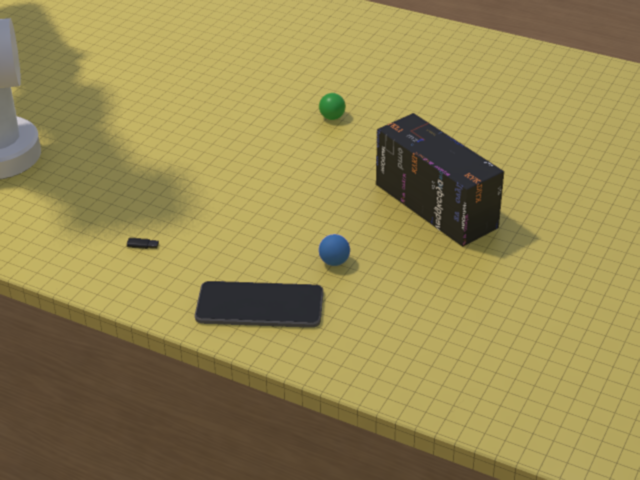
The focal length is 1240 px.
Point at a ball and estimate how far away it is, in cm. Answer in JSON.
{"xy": [334, 250], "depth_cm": 153.1}
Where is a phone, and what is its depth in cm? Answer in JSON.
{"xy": [259, 304], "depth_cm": 148.9}
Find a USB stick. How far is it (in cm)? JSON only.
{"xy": [142, 243], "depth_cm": 158.7}
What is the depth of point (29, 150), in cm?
171.6
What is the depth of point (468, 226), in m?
1.568
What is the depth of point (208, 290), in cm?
151.1
